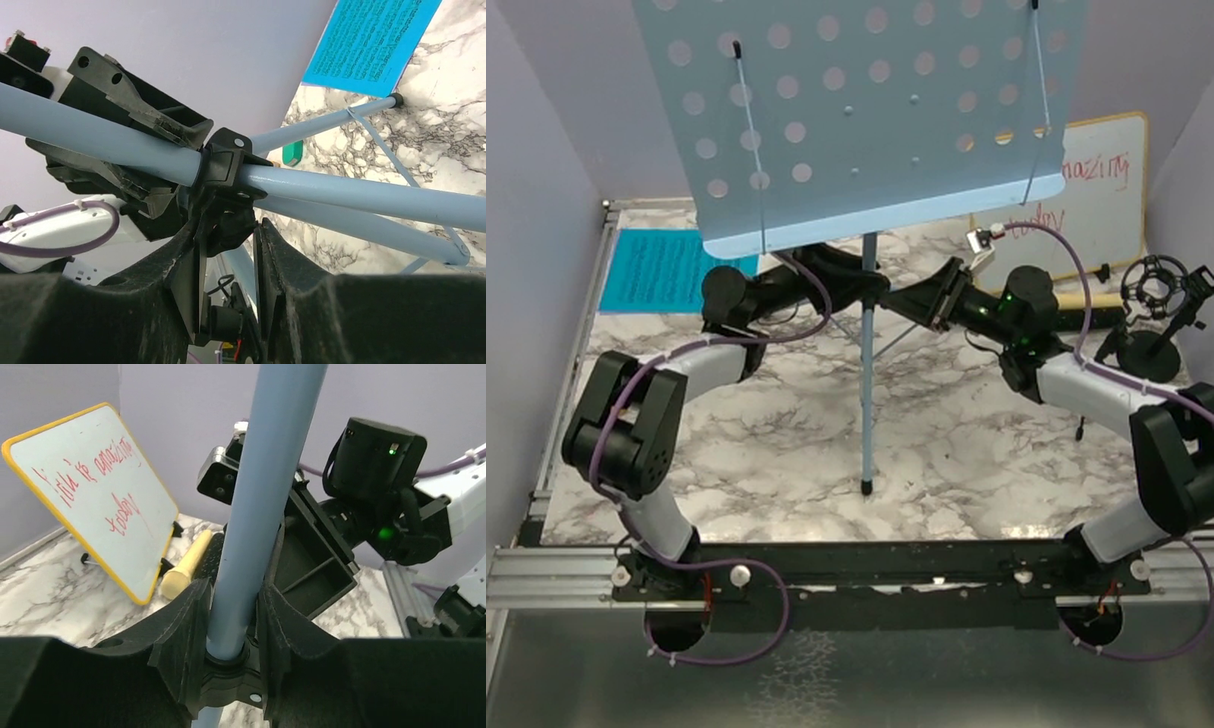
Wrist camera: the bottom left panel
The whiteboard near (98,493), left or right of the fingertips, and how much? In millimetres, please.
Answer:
220 millimeters to the left
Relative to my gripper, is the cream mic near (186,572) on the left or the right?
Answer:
left
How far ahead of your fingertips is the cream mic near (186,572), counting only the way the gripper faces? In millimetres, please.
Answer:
221 millimeters
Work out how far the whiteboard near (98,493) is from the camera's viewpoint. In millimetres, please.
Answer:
459 millimeters
